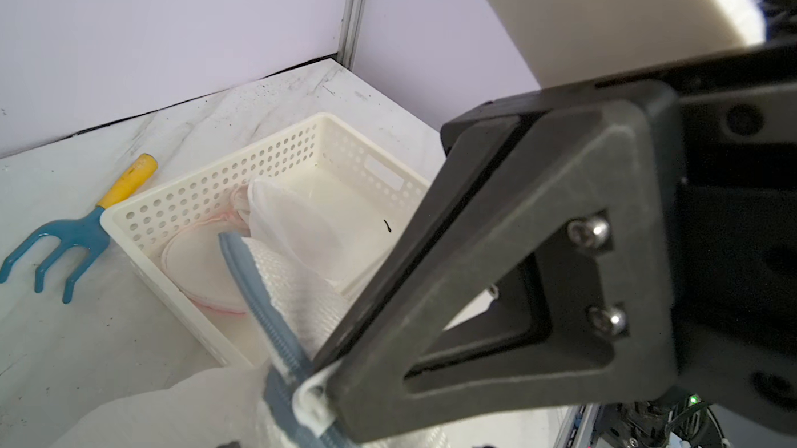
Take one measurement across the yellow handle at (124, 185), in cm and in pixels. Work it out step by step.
Physical size ~ 9.0 cm
Opposite edges: (104, 207), (153, 157)
Apparent size = sqrt((153 - 104)**2 + (207 - 157)**2) = 70 px
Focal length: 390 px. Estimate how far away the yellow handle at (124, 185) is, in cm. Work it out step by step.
Distance from the camera = focal length * physical size / apparent size = 390 * 9.0 / 70 = 50.1 cm
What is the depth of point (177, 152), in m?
0.570
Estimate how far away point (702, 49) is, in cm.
7.9
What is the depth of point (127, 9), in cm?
50.7
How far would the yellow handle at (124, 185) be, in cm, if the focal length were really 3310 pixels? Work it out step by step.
Distance from the camera = focal length * physical size / apparent size = 3310 * 9.0 / 70 = 425.6 cm
